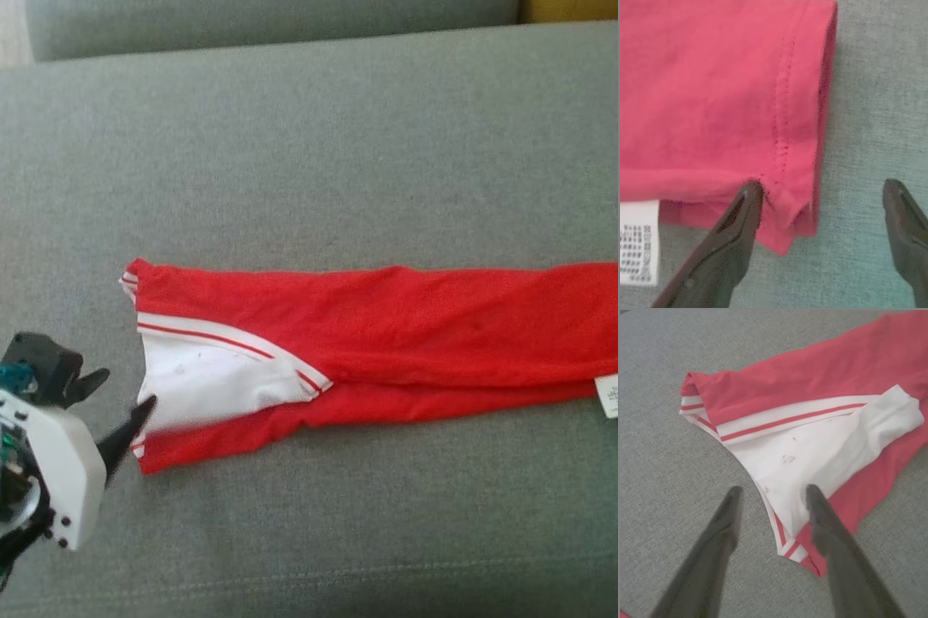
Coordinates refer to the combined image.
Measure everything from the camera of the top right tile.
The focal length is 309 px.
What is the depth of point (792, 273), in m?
0.134
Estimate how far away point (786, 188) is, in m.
0.120
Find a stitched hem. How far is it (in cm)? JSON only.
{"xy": [792, 103], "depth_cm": 11.9}
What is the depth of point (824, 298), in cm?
13.3
